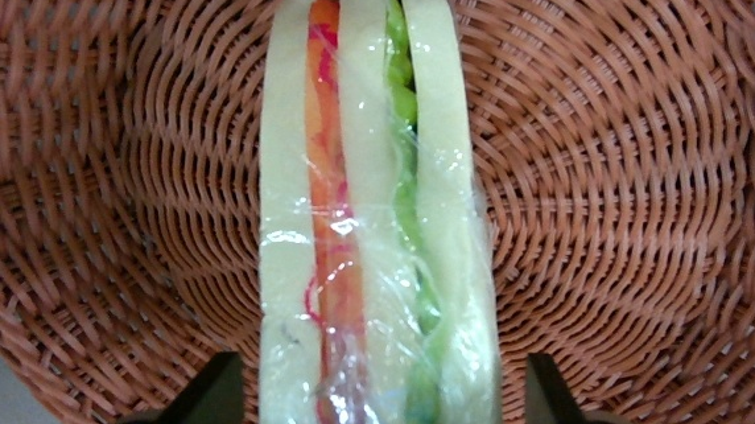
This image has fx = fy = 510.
Prompt: Suppose the round reddish-brown wicker basket at (652, 20) and a cup placed at the exact middle of the image trade positions. Which way does the round reddish-brown wicker basket at (652, 20) travel, left or right?
A. right B. left
Response: B

Prompt: Suppose the image is cut in two down the middle and only the right piece is saved. Is the part of the round reddish-brown wicker basket at (652, 20) in the saved piece?
A. no B. yes
Response: B

